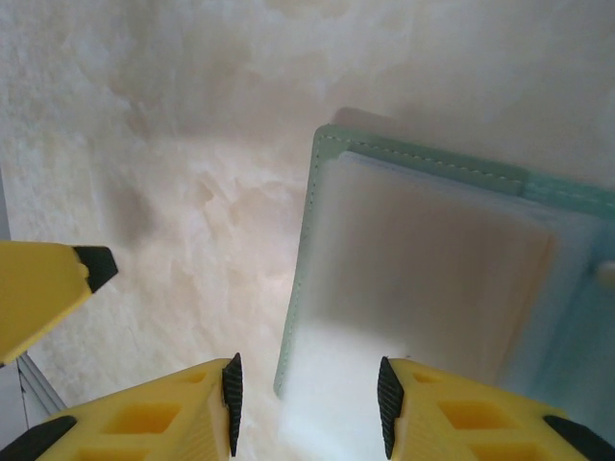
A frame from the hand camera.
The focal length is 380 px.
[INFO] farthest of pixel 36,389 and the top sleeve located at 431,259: pixel 36,389
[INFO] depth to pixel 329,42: 0.11 m
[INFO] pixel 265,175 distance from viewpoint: 0.14 m
